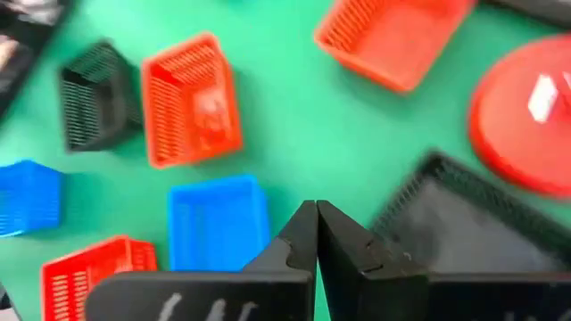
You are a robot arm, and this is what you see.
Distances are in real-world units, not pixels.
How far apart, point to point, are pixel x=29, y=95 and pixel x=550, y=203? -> 32.2 inches
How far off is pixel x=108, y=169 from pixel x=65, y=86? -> 5.7 inches
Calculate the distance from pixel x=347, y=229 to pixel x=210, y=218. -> 12.7 inches
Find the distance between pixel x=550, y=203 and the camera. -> 10.4 inches
